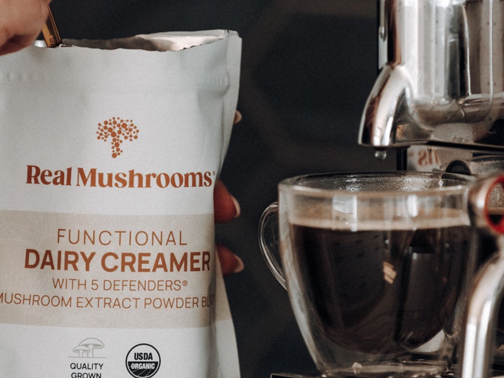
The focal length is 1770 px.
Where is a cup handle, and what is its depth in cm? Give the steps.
Location: (271, 242)
Endpoints: (267, 207), (283, 288)
Apparent size = √((283 − 267)² + (288 − 207)²) = 83 px
Actual size ≈ 3.8 cm
Distance from the camera = focal length × actual size / apparent size = 1770 × 3.8 / 83 = 81.0 cm
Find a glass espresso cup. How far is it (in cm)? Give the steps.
Location: (373, 268)
Endpoints: (319, 175), (437, 374)
Apparent size = √((437 − 319)² + (374 − 175)²) = 231 px
Actual size ≈ 9.3 cm
Distance from the camera = focal length × actual size / apparent size = 1770 × 9.3 / 231 = 71.3 cm
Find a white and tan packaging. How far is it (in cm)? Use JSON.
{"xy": [94, 233], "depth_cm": 83.3}
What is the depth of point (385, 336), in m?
0.71
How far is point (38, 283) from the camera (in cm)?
84.0
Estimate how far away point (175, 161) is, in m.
0.84
